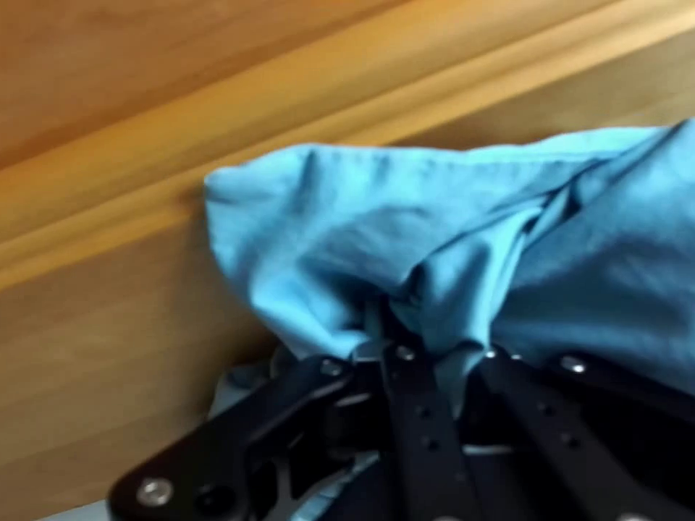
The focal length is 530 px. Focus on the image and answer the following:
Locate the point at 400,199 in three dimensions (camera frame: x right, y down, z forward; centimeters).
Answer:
(1.2, -1.4, 12.1)

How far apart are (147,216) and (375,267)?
56 mm

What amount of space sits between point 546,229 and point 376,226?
0.04 meters

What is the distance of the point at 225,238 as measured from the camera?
0.13m

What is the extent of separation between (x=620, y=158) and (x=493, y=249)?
0.03 meters

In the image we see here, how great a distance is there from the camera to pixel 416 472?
0.08 metres

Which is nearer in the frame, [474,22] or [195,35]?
[474,22]

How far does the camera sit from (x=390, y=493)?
0.09 metres

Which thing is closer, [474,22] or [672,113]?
[474,22]

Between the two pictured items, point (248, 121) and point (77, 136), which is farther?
point (77, 136)

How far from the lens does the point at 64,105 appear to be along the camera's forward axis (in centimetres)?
13.6

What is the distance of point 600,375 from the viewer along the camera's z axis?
0.387 feet

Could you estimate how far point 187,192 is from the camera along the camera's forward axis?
0.12 metres

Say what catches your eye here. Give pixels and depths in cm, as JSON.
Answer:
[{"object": "blue cloth", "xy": [624, 289], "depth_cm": 12.1}]

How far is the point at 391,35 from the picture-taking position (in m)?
0.11

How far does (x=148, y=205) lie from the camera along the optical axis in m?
0.12

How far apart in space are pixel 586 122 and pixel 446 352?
0.06m

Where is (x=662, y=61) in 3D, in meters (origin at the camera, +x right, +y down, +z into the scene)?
(0.068, -0.043, 0.119)
